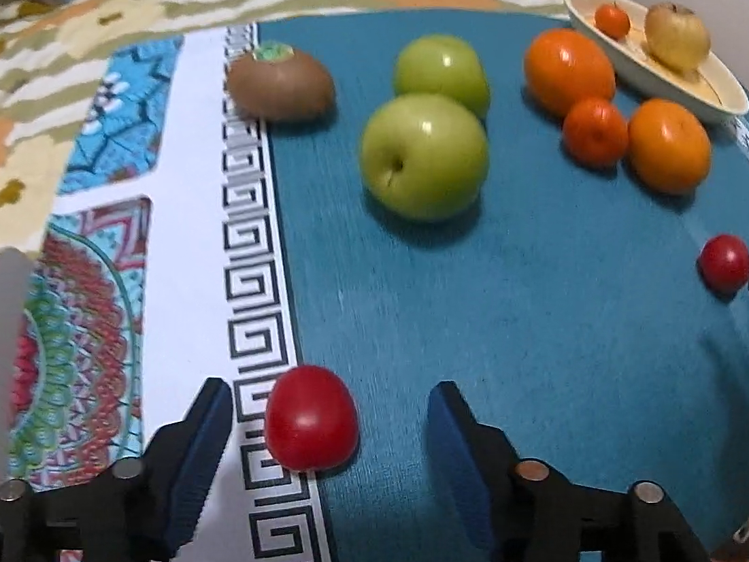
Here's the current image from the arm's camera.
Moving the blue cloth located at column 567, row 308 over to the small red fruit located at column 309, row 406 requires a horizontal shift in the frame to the left.
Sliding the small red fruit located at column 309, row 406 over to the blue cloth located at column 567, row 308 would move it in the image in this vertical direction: up.
